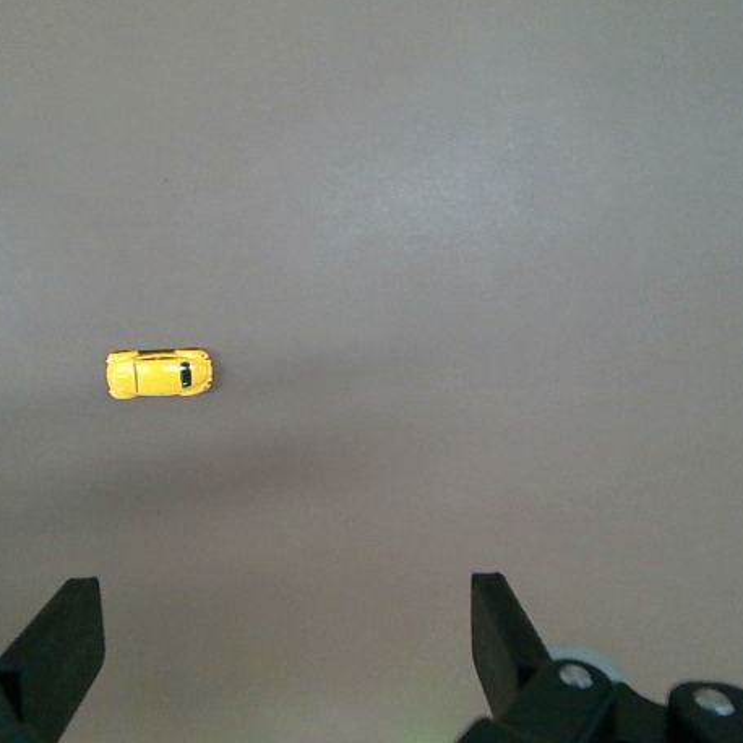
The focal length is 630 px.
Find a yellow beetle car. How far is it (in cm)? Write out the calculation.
Pixel: (158, 373)
Edges: (106, 376), (213, 372)
Apparent size = √((213 − 106)² + (376 − 372)²) = 107 px
Physical size ≈ 10.4 cm
Depth = focal length × physical size ÷ apparent size = 630 × 10.4 ÷ 107 = 61.2 cm
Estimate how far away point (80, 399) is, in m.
0.648
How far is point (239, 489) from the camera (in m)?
0.657
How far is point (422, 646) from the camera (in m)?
0.676
